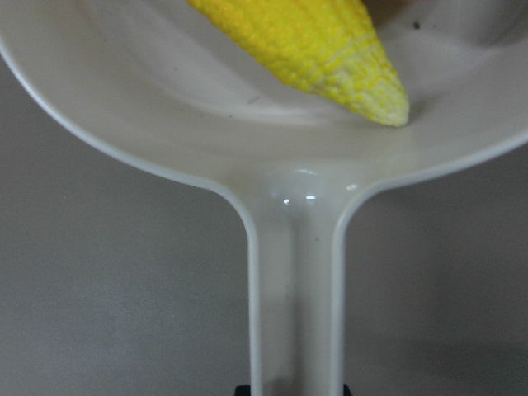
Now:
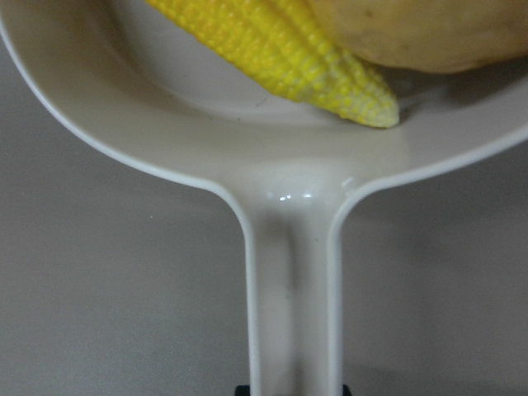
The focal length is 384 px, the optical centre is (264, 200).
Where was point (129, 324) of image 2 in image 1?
[156, 240]
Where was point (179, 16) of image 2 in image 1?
out of view
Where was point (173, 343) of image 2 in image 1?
[199, 256]
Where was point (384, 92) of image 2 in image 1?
moved
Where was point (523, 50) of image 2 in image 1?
out of view
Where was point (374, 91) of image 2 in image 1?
moved
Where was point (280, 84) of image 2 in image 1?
moved
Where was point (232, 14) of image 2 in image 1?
out of view
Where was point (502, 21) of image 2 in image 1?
out of view
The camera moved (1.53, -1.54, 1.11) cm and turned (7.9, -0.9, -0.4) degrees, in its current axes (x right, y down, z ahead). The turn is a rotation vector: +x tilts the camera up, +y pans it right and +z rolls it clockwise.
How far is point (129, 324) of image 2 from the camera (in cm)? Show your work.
In image 1: (156, 240)
Lens distortion: small
With the camera's turn undone = (156, 240) rotated by (-7.9, 0.9, 0.4) degrees = (159, 294)
Shift in x = 159 - 129 = 30 px
Pixels from centre = 159 - 264 = -105 px
Depth = (focal length * move right - pixels from centre * move ahead) / shift = (384 * 1.53 - (-105) * 1.11) / 30 = (587.52 - (-116.55)) / 30 = 704.07 / 30 = 23.5 cm
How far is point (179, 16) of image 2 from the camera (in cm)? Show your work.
In image 1: out of view, so can't triangulate
Depth ≈ 13.5 cm
